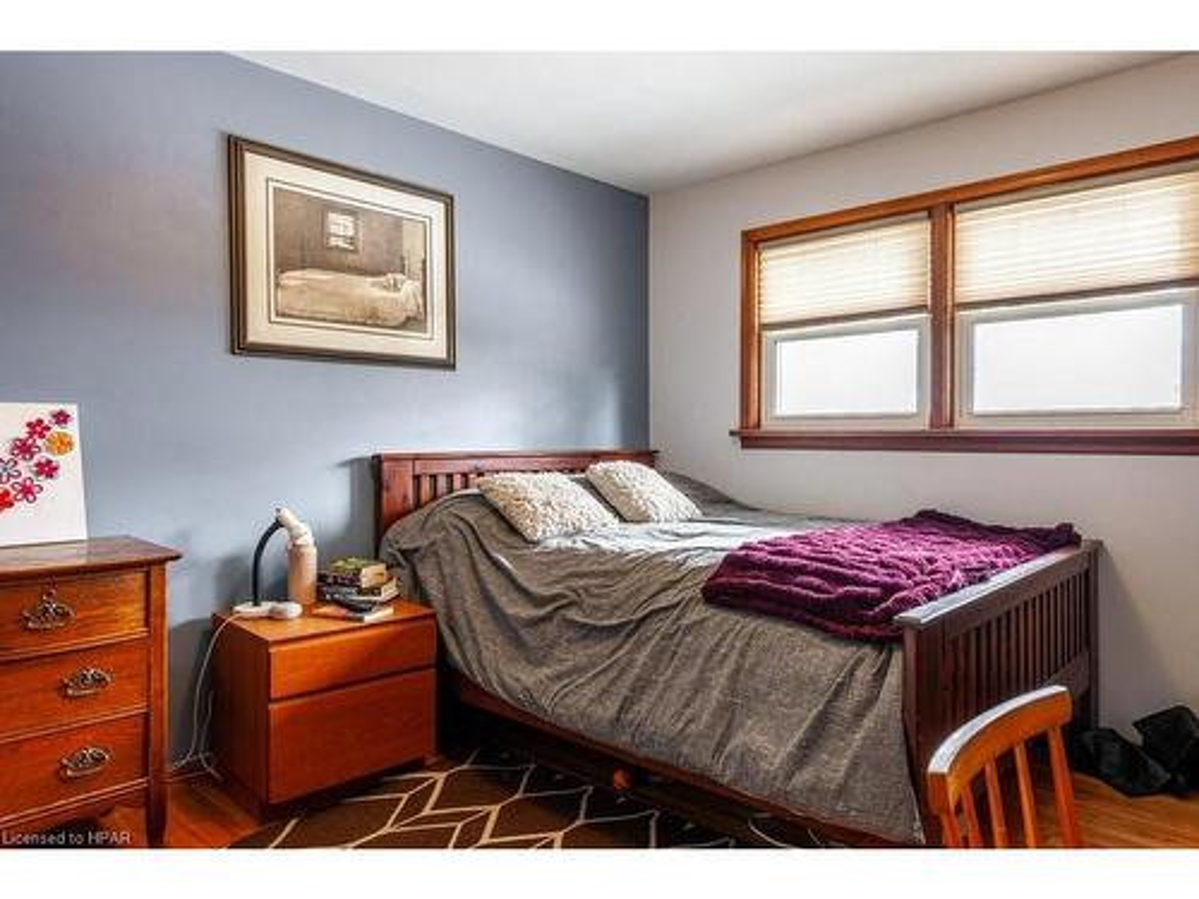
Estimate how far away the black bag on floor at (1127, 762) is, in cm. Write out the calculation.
Edges: (1073, 738), (1170, 788)
Physical span ≈ 33.9 cm
Span in the image = √((1170 - 1073)² + (788 - 738)²) = 109 px
Focal length ≈ 810 px
Depth = focal length × physical span / span in the image = 810 × 33.9 / 109 = 251.9 cm
